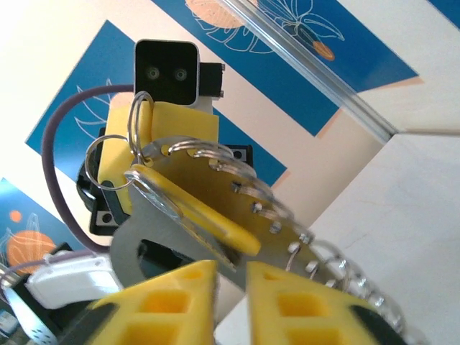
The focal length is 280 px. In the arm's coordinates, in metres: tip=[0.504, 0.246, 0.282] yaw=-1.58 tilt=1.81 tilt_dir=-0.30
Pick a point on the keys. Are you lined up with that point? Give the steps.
Keys: pixel (209, 215)
Where the gripper would land if lowered straight down: (232, 273)
Gap right in the image ≈ 0.011 m, ignoring height (the point only appears left of the landing spot because of the viewpoint)
Gap up in the image ≈ -0.001 m
Image right, in the arm's axes = (cos(yaw), sin(yaw)) = (cos(-1.58), sin(-1.58)) = (-0.009, -1.000)
Image up, in the arm's axes = (-sin(yaw), cos(yaw)) = (1.000, -0.009)
Move = gap right · image right + gap up · image up = 0.011 · (-0.009, -1.000) + (-0.001) · (1.000, -0.009) = (-0.001, -0.011) m
Goal = tip + move = (0.504, 0.246) + (-0.001, -0.011) = (0.503, 0.235) m
Distance to move = √((-0.001)² + (-0.011)²) = 0.011 m
Lined up (within 0.02 m)? 0.011 < 0.02, so yes
